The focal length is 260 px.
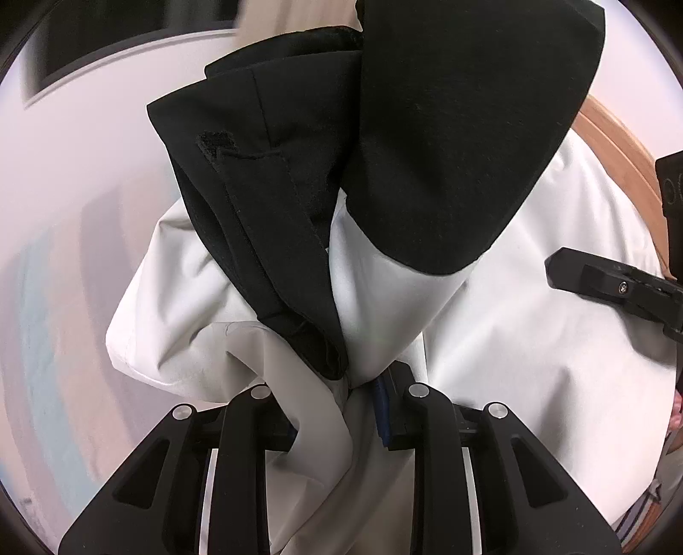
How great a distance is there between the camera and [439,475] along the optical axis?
0.048m

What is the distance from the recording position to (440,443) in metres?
0.059

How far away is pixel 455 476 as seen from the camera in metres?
0.047

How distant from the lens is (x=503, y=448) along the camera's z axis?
0.052 m
